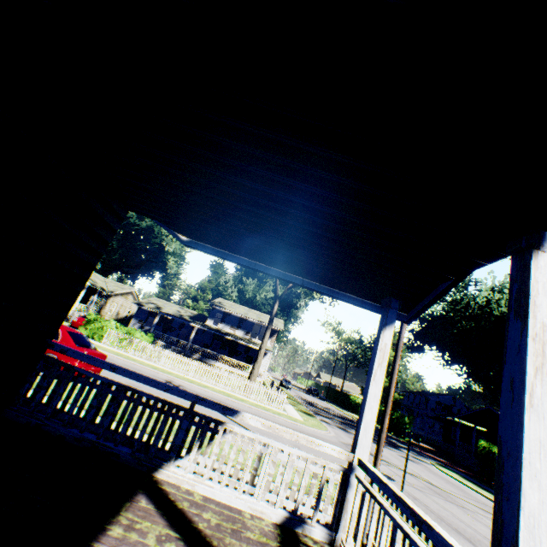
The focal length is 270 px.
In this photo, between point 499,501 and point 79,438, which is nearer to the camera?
point 499,501

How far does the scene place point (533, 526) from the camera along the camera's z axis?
1.60 metres

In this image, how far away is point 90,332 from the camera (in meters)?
21.5

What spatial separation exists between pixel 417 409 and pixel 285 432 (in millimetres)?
69838

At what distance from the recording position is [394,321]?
4.47 meters

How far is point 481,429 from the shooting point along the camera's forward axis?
119 ft

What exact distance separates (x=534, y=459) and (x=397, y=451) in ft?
82.2

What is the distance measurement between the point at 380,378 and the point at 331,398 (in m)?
65.7

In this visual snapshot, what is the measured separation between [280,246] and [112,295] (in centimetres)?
4099

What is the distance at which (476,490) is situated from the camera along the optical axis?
55.5 feet

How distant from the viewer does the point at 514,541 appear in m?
1.59

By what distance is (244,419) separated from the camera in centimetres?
395

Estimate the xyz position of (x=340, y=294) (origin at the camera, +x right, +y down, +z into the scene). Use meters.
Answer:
(1.25, 0.39, 5.11)

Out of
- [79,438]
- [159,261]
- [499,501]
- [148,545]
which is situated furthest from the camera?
[159,261]

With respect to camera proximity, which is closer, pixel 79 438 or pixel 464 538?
pixel 79 438

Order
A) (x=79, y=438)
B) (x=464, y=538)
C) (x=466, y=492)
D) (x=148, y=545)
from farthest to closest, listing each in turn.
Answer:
(x=466, y=492) → (x=464, y=538) → (x=79, y=438) → (x=148, y=545)

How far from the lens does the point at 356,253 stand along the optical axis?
3562 millimetres

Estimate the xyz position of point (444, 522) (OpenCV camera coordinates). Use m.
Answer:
(5.74, 8.35, 9.16)

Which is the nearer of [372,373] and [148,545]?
[148,545]

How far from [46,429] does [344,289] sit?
4918 millimetres

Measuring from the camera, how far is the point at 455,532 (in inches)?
338

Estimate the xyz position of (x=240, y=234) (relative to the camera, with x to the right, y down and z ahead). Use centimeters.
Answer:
(-51, -61, 426)

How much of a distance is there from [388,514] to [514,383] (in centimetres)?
201
